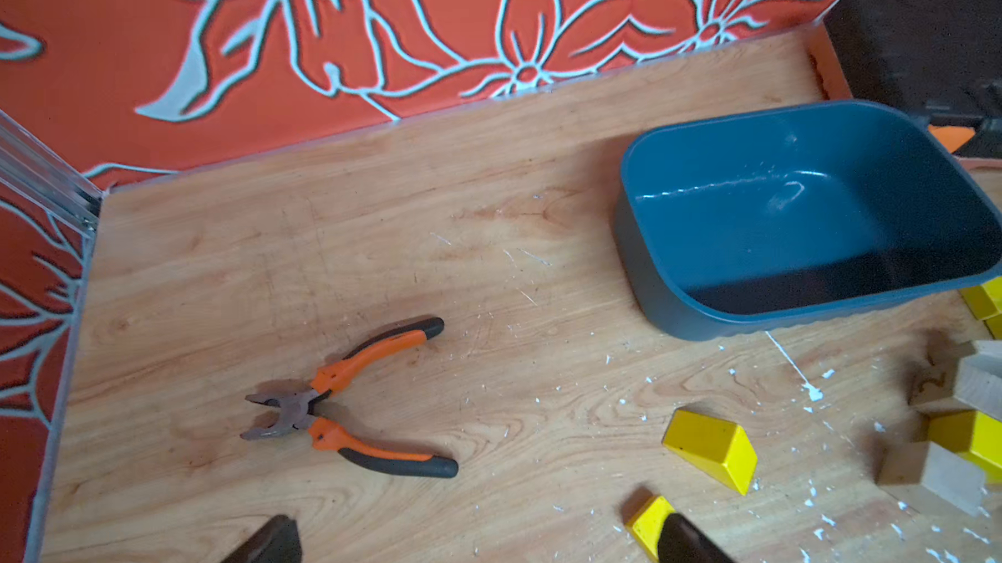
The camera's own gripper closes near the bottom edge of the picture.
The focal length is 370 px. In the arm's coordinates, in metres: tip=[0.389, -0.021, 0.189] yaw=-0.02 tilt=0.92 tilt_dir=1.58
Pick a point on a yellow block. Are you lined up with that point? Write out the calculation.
Yellow block: at (713, 446)
Spot straight below the gripper: (486, 522)
Offset right in the picture: about 0.149 m
Offset up in the picture: about 0.041 m
Picture right, in the arm's axes = (cos(yaw), sin(yaw)) = (cos(-0.02), sin(-0.02)) = (1.000, -0.020)
Picture up, in the arm's axes = (-sin(yaw), cos(yaw)) = (0.020, 1.000)
Move = offset right * picture right + offset up * picture up = 0.149 * (1.000, -0.020) + 0.041 * (0.020, 1.000) = (0.150, 0.038) m
Target = tip + move = (0.389, -0.021) + (0.150, 0.038) = (0.539, 0.017) m
Distance to move = sqrt(0.150^2 + 0.038^2) = 0.155 m
Lined up (within 0.02 m)? 0.155 >= 0.02, so no
